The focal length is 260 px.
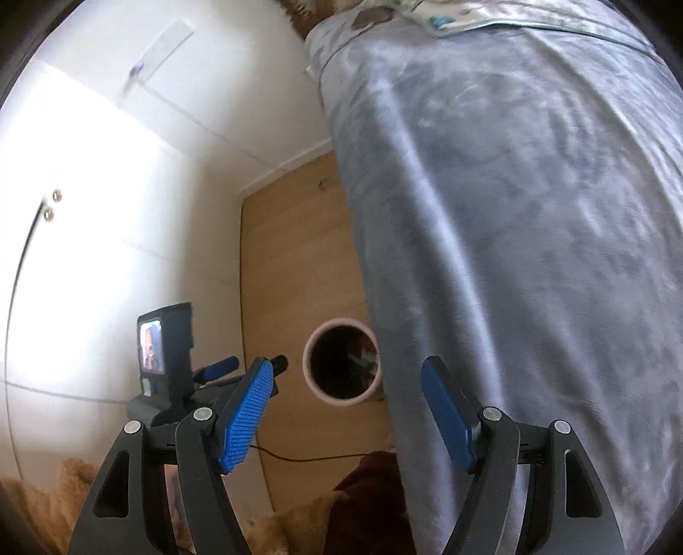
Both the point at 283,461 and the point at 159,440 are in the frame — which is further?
the point at 283,461

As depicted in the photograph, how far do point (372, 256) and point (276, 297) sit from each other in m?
0.759

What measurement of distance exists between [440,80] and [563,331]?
25.0 centimetres

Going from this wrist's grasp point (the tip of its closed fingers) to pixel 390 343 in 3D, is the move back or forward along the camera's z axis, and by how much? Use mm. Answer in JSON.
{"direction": "forward", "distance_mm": 31}

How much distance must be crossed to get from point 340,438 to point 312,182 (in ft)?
3.013

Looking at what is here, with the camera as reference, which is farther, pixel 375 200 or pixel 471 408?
pixel 375 200

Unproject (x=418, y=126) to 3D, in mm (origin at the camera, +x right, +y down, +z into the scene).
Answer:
(61, -138, 181)

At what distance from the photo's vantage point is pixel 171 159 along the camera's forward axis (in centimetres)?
73.0

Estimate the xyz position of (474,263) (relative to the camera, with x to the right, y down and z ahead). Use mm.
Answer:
(75, -17, 139)

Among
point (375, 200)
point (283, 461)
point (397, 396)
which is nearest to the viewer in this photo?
point (397, 396)

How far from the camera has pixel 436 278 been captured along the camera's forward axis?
14.8cm

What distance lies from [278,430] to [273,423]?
0.032 m

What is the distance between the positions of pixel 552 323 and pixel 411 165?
0.470 ft

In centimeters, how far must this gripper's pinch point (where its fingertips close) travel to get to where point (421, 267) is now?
7.3

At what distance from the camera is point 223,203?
97.6 centimetres

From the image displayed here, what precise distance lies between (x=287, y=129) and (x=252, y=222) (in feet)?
1.414

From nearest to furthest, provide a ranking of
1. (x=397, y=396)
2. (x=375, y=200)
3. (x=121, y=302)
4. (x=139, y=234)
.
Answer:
1. (x=397, y=396)
2. (x=375, y=200)
3. (x=121, y=302)
4. (x=139, y=234)

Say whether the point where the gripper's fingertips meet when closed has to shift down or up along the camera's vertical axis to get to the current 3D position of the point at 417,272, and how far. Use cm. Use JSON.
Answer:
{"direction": "up", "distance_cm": 4.9}

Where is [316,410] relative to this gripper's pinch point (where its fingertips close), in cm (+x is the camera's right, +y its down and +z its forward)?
(-8.8, 31.2, 59.5)

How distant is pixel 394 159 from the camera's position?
0.594ft

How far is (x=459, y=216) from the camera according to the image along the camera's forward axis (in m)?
0.150

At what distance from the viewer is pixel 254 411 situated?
0.092 metres

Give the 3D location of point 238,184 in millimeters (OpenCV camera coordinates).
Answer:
(-479, -488, 1036)

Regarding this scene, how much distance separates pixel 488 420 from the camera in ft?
0.223

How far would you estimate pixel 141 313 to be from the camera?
1.805ft

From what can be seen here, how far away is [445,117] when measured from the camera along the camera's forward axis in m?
0.173

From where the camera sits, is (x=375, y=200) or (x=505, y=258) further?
(x=375, y=200)
